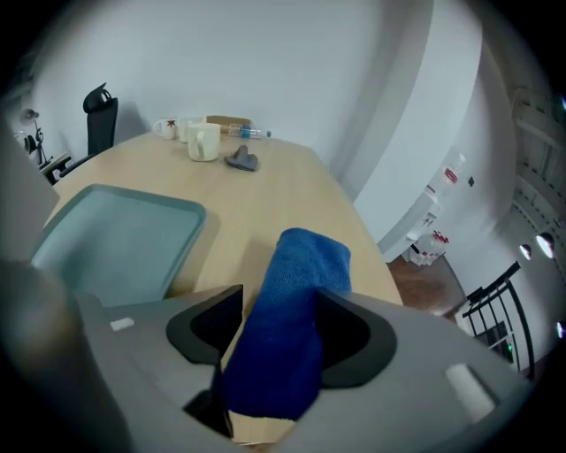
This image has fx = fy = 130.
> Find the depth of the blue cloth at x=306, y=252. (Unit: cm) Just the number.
10.7
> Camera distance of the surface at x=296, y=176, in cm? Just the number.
35.5
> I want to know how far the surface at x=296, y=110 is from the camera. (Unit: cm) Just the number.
62.9
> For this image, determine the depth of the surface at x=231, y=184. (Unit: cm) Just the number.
25.3
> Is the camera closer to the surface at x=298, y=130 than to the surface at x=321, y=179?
Nope.
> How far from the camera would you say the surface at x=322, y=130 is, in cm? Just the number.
70.2
